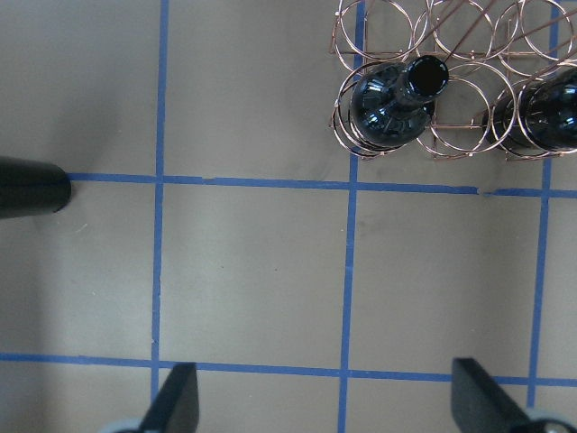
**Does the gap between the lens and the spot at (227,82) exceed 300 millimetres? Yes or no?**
yes

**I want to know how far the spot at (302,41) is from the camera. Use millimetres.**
518 millimetres

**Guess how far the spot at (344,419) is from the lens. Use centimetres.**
54.3 centimetres

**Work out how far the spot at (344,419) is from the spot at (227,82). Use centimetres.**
45.8 centimetres

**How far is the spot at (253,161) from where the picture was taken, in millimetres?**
528 millimetres

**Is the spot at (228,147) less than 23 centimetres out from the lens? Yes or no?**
no

